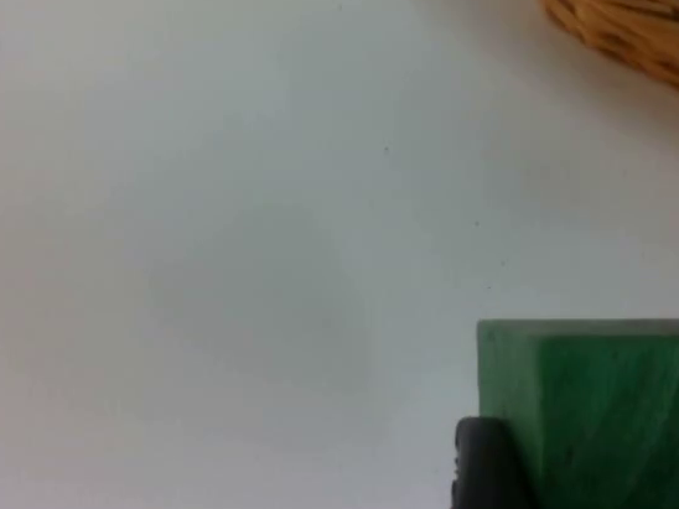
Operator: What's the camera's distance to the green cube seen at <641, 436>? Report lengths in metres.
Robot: approximately 0.093 m
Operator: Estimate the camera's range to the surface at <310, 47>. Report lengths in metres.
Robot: approximately 0.287 m
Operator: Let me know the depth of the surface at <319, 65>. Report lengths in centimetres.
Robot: approximately 28.6 cm
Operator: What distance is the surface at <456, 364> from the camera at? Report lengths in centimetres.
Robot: approximately 27.0 cm
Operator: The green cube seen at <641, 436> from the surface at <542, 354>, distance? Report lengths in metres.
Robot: approximately 0.015 m
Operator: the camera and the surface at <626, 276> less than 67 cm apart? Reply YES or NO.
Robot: YES
